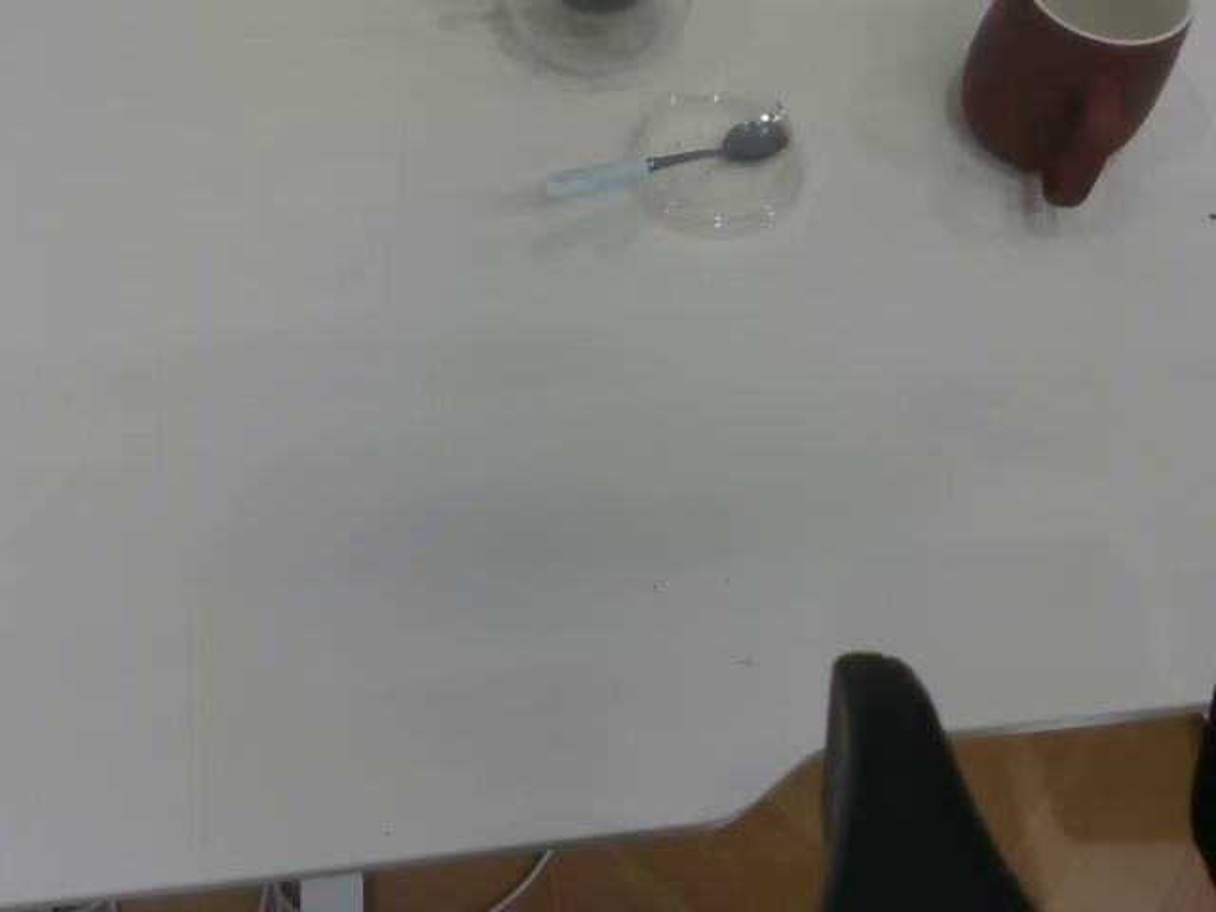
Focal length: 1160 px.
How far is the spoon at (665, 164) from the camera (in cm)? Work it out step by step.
True size ≈ 12.4 cm
Edge pixels: (549, 198), (785, 131)
Size in the image = √((785 - 549)² + (198 - 131)²) = 245 px
Distance from the camera = focal length × true size / size in the image = 1160 × 12.4 / 245 = 58.7 cm
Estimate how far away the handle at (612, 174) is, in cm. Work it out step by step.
True size ≈ 5.3 cm
Edge pixels: (545, 191), (649, 165)
Size in the image = √((649 - 545)² + (191 - 165)²) = 107 px
Distance from the camera = focal length × true size / size in the image = 1160 × 5.3 / 107 = 57.5 cm
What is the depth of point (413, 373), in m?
0.521
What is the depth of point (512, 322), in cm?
53.4
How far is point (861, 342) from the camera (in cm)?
53.7
